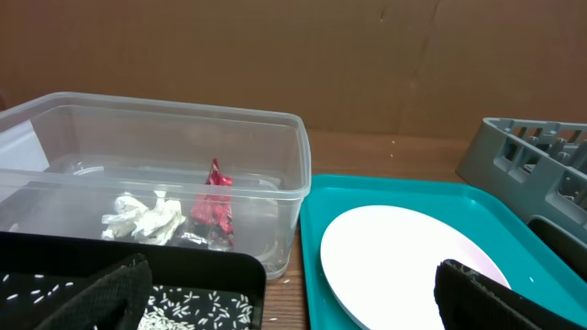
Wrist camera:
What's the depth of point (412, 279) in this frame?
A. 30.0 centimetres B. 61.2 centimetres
A. 30.0 centimetres
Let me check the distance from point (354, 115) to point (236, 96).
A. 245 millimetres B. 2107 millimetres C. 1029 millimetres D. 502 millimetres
A. 245 millimetres
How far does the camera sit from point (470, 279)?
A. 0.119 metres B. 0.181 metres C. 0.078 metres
C. 0.078 metres
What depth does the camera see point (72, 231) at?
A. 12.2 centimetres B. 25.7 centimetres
B. 25.7 centimetres
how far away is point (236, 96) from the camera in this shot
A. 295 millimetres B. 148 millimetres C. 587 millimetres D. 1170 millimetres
C. 587 millimetres
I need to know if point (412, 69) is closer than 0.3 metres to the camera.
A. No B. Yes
A. No
